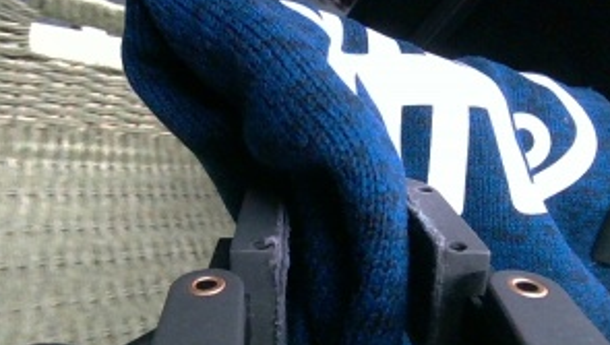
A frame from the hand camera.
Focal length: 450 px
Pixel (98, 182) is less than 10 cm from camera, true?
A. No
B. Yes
A
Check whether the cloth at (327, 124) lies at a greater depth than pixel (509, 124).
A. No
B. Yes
A
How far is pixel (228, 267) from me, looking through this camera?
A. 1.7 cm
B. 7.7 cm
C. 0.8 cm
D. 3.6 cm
B
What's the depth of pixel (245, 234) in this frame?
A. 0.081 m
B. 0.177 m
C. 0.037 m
A
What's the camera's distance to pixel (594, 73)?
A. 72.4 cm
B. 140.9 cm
B
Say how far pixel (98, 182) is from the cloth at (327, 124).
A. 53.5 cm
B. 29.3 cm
B
